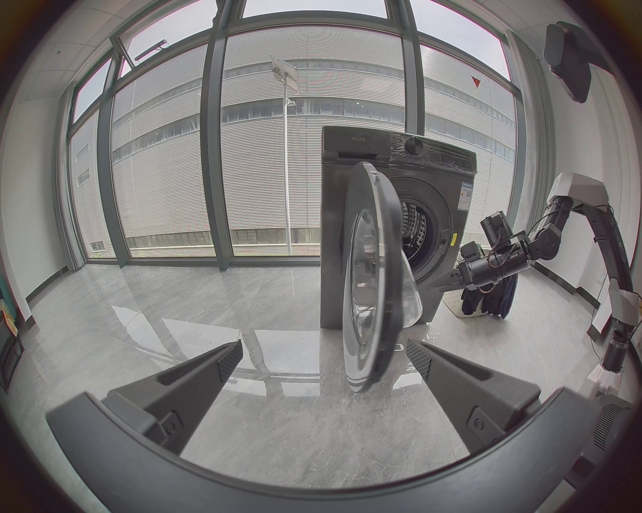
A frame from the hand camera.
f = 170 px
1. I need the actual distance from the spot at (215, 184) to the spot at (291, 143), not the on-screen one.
63.3 centimeters
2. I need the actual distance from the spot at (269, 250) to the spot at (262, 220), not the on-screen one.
26.3 centimeters
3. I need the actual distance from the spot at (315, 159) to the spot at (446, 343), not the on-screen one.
138.6 centimeters
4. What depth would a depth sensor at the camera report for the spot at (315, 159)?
115.8 centimeters
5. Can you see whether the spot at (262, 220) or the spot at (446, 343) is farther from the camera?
The spot at (262, 220)
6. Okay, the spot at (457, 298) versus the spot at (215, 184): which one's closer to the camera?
The spot at (457, 298)
